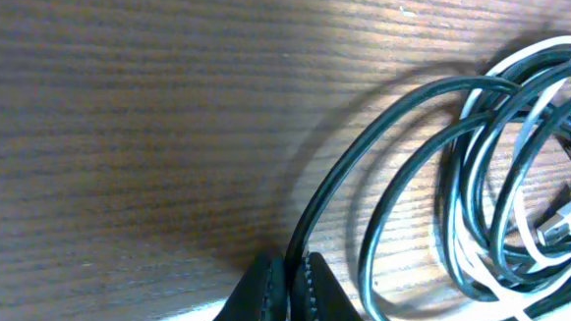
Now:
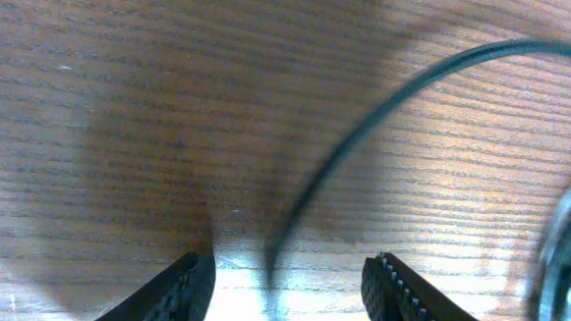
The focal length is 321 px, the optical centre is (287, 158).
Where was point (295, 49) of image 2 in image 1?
[122, 56]
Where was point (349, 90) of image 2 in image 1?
[207, 96]
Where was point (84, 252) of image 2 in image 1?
out of view
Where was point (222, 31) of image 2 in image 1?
[8, 47]
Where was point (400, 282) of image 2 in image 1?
on the gripper
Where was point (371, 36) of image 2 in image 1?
[222, 27]
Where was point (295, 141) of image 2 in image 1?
[149, 168]
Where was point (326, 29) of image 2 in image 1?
[160, 26]
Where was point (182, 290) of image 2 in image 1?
on the gripper
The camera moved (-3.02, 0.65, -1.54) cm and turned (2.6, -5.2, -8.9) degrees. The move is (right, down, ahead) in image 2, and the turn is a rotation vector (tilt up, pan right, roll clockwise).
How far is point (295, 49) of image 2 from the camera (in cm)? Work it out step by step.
In image 1: (122, 56)
Lens distortion: small
Corrected for the turn = (122, 56) rotated by (-2.6, 5.2, 8.9) degrees = (175, 55)
Parallax in x = 175 - 295 = -120 px
Pixels from centre = 175 - 287 = -112 px
Depth = (focal length · move right - pixels from centre · move ahead) / parallax = (321 · (-3.02) - (-112) · (-1.54)) / (-120) = (-969.42 - 172.48) / (-120) = -1141.9 / (-120) = 9.5 cm
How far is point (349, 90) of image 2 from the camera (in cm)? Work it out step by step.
In image 1: (207, 96)
Lens distortion: small
Corrected for the turn = (207, 96) rotated by (-2.6, 5.2, 8.9) degrees = (247, 103)
Parallax in x = 247 - 349 = -102 px
Pixels from centre = 247 - 287 = -40 px
Depth = (focal length · move right - pixels from centre · move ahead) / parallax = (321 · (-3.02) - (-40) · (-1.54)) / (-102) = (-969.42 - 61.6) / (-102) = -1031.02 / (-102) = 10.1 cm
